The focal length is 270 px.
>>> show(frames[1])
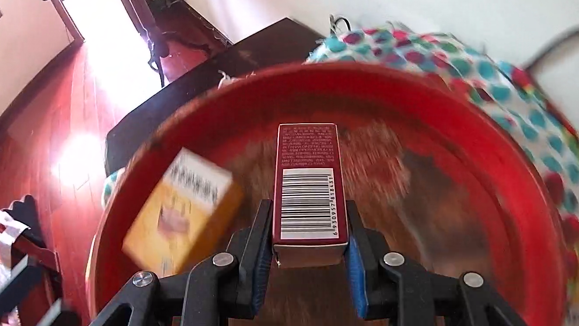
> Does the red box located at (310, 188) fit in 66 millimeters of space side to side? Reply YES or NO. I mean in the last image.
YES
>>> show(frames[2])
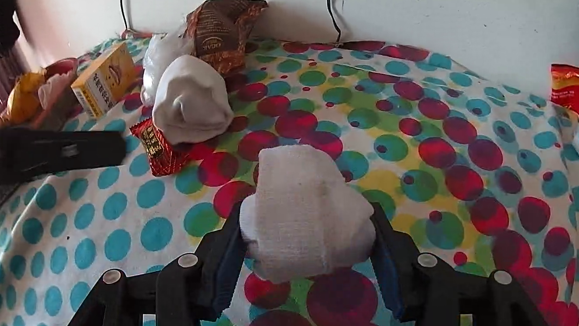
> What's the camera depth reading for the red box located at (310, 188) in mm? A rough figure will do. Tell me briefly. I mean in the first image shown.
About 105 millimeters.
